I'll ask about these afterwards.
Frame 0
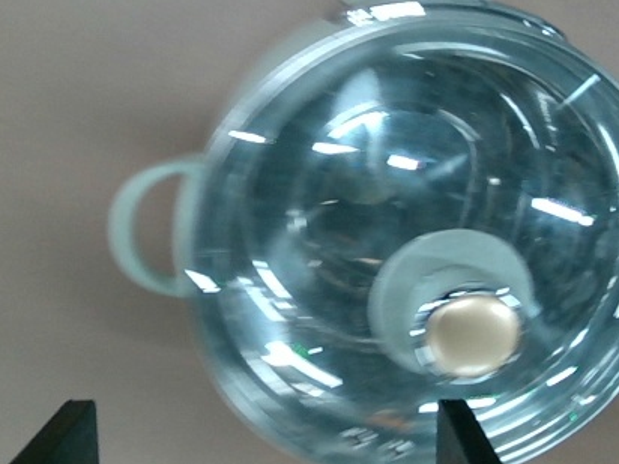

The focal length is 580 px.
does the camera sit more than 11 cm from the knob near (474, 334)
yes

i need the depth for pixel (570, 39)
38.2 cm

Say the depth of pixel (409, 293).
24.6 cm

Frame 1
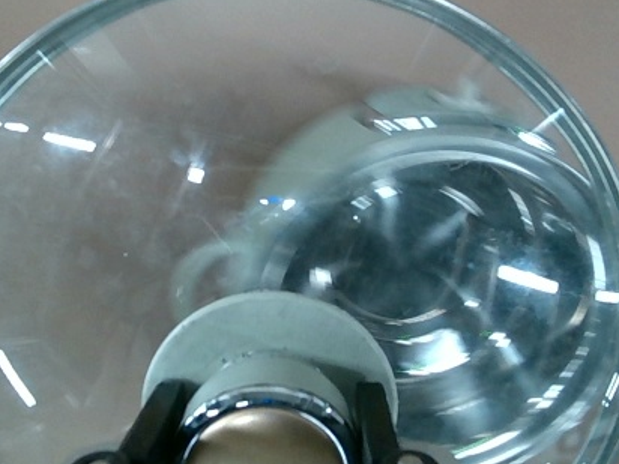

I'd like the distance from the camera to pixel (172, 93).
36.9 cm

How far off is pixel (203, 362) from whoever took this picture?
15.6 cm

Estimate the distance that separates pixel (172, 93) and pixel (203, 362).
25.3 cm

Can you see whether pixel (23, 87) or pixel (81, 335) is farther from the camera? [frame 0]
pixel (81, 335)

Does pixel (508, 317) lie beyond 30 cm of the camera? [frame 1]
no

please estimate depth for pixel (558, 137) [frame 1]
19.5 cm

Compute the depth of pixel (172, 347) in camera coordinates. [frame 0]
44.6 cm

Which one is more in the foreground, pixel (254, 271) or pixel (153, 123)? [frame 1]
pixel (254, 271)

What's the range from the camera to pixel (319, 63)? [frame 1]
39.8 cm

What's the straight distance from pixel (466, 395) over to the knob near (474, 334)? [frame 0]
9.4 cm

